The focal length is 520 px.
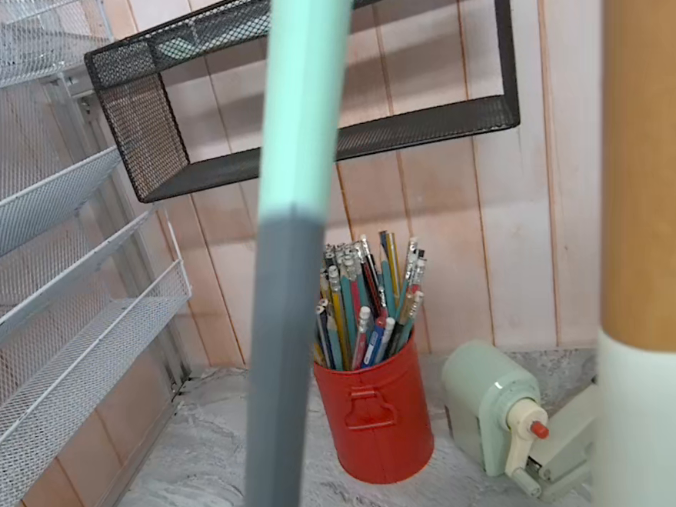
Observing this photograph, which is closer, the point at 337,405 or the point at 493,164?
the point at 337,405

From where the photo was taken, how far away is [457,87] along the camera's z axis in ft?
1.672

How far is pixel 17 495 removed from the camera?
1.056ft

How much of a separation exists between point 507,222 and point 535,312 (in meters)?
0.099

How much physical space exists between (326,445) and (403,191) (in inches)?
9.90

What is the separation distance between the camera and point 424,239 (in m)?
0.568

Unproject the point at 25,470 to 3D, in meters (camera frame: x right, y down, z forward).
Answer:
(-0.220, 0.143, 0.332)

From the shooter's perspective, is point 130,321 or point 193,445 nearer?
point 130,321

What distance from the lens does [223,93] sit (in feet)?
1.771

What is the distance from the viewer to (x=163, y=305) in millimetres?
506

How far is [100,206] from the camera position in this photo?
22.38 inches

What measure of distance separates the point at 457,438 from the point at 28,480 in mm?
336

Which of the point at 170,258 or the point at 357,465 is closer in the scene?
the point at 357,465

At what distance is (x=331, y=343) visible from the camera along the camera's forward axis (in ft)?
1.264

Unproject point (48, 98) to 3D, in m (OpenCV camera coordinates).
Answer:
(-0.310, -0.154, 0.520)

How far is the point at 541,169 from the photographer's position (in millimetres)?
525

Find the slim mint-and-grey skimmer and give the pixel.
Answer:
[303,42]

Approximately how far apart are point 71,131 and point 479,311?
0.484 meters
